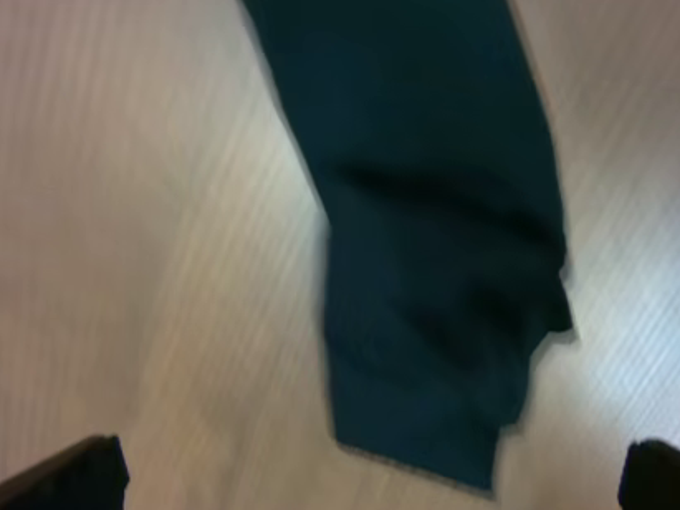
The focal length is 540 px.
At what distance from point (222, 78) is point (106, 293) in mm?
154

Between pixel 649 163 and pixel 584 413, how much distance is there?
147 millimetres

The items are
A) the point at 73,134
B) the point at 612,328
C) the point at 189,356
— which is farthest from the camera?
the point at 189,356

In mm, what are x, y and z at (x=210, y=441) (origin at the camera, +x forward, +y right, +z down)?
(364, -86, 126)

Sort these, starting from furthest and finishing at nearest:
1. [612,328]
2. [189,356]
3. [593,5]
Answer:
[189,356], [612,328], [593,5]

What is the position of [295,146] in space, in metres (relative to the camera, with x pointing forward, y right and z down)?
(0.295, -0.024, -0.059)

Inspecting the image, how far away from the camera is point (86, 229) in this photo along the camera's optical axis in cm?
33.5

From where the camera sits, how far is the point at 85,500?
8.5cm

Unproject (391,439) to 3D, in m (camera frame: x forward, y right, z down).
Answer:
(0.336, 0.033, 0.117)

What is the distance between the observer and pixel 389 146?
285mm

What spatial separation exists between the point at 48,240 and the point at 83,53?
0.116 meters

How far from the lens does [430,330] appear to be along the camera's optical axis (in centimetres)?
30.9

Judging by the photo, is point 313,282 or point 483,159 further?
point 313,282

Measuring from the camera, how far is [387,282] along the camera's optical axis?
30.7 centimetres

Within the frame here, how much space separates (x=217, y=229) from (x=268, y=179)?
44 millimetres

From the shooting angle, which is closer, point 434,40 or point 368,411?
point 434,40

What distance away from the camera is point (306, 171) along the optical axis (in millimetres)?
298

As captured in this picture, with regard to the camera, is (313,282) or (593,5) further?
(313,282)

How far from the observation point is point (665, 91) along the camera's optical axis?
0.825 ft

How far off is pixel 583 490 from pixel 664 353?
0.103m

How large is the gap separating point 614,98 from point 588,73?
1.8 cm

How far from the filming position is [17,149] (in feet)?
1.076

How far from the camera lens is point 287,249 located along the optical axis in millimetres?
313
